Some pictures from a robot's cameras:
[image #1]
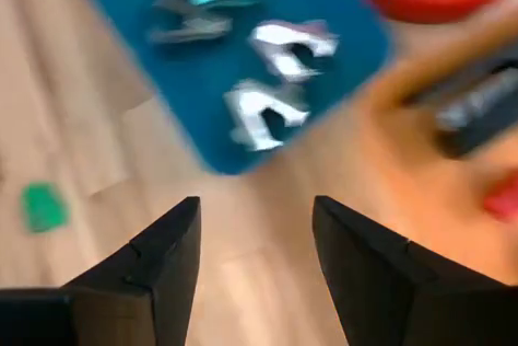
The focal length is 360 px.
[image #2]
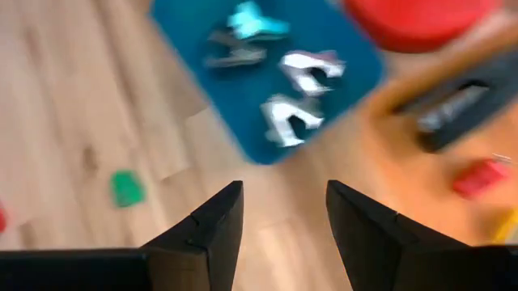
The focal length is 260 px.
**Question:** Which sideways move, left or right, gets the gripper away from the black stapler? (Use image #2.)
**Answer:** left

